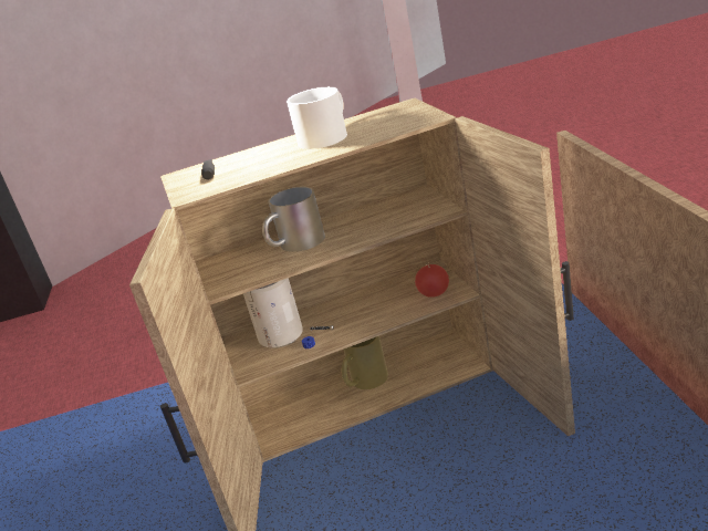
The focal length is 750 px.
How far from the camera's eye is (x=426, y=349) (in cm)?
153.7

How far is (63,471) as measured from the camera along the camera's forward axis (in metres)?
1.440

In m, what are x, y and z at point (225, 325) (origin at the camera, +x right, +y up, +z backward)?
(-0.243, -0.113, -1.404)

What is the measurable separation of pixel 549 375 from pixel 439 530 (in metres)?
0.306

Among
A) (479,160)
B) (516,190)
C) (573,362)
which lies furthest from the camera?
(573,362)

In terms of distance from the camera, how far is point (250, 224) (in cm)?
134.2

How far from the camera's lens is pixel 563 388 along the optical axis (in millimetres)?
1192

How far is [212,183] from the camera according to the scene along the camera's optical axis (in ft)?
3.848

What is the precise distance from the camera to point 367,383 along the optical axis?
1.450 metres

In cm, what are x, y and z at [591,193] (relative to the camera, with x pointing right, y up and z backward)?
(48.0, 14.7, -150.8)

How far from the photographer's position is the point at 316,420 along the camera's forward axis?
1406mm

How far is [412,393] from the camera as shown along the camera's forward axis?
4.656ft

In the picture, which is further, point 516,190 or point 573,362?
point 573,362

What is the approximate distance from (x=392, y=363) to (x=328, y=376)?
134 mm

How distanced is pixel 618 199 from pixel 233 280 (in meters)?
0.730

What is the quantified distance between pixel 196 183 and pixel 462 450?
62.8 centimetres

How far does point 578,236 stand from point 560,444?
56.2cm

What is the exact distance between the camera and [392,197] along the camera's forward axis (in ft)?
4.612

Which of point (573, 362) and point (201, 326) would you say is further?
point (573, 362)

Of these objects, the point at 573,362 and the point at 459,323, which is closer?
the point at 573,362

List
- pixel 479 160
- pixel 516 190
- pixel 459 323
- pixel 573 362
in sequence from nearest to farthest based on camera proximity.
pixel 516 190 → pixel 479 160 → pixel 573 362 → pixel 459 323

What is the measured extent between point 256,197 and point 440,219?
0.329 meters

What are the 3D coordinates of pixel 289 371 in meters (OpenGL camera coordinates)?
(-0.129, -0.211, -1.489)
